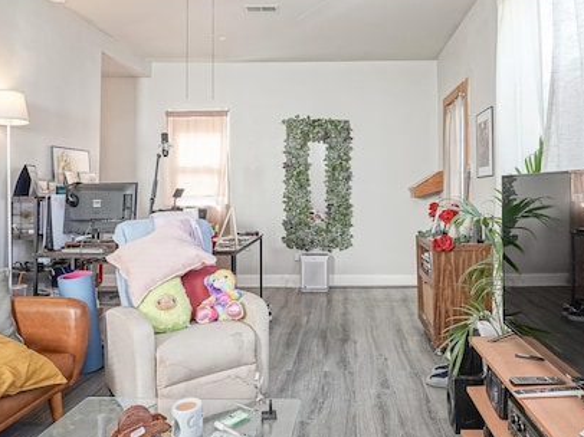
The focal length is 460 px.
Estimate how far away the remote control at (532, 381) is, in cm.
163.6
